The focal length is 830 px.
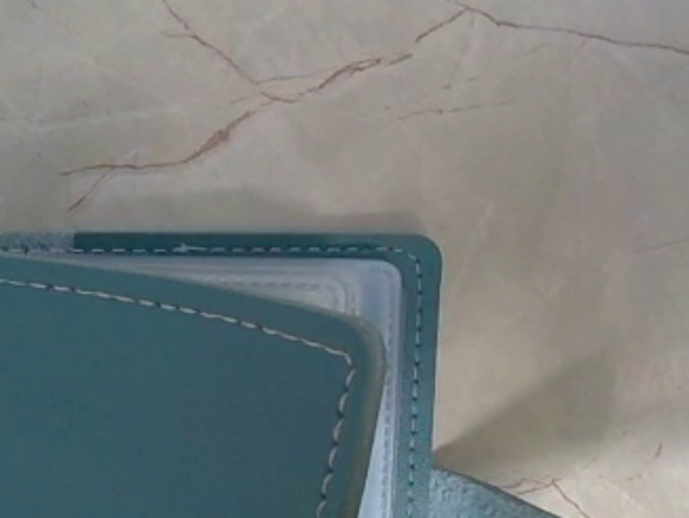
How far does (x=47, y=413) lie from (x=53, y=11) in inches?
2.24

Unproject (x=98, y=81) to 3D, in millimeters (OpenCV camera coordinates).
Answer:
(-36, -26, 123)

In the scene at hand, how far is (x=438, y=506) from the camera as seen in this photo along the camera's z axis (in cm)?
14.4

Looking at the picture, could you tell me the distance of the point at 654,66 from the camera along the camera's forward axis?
15.2cm

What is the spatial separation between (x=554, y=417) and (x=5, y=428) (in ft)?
0.319

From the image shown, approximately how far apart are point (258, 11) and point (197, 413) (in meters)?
0.062

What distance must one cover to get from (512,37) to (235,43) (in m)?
0.046

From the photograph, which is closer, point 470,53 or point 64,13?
point 64,13

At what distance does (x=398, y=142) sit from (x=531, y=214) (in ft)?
0.092

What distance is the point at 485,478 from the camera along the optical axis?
0.152 metres

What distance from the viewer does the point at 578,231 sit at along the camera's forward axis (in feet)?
0.496

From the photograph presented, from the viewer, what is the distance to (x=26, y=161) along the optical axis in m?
0.121

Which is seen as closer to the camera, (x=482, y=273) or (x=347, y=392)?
(x=347, y=392)

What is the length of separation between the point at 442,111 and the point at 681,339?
0.218ft

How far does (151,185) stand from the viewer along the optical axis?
0.127m

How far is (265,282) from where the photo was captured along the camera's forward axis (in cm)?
13.0

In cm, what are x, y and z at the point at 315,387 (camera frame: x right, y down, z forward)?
(-0.4, 1.7, 10.6)

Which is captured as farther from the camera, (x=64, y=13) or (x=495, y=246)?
(x=495, y=246)

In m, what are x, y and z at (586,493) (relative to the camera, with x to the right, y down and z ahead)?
(0.047, 0.046, 0.159)

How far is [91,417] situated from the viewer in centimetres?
10.6

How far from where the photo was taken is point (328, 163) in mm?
135
